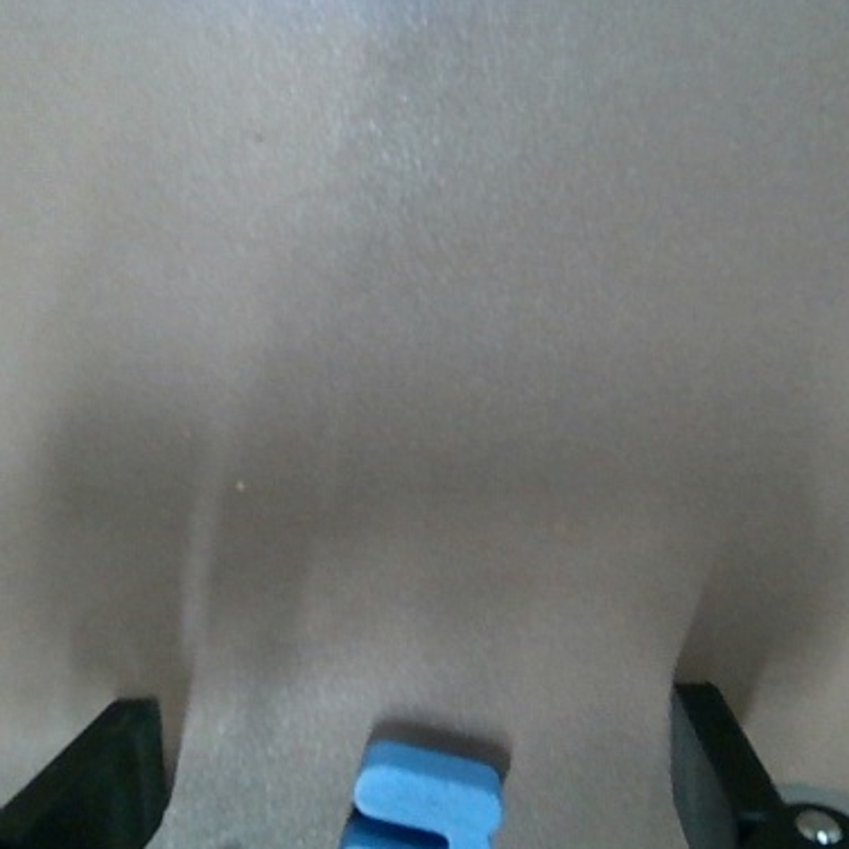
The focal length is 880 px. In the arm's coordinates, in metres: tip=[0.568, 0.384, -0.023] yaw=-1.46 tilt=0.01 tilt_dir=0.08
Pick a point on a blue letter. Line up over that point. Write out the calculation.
Blue letter: pixel (421, 834)
Going straight down, the gripper lands at: (416, 698)
Error right in the image ≈ 0.002 m
Error up in the image ≈ -0.013 m
Image right, in the arm's axes = (cos(yaw), sin(yaw)) = (cos(-1.46), sin(-1.46)) = (0.111, -0.994)
Image up, in the arm's axes = (-sin(yaw), cos(yaw)) = (0.994, 0.111)
Move = error right × image right + error up × image up = 0.002 × (0.111, -0.994) + (-0.013) × (0.994, 0.111) = (-0.013, -0.003) m
New position = tip + move = (0.568, 0.384) + (-0.013, -0.003) = (0.555, 0.381) m
Distance to move = √((-0.013)² + (-0.003)²) = 0.013 m
Lined up to begin with (within 0.02 m)? 0.013 < 0.02, so yes
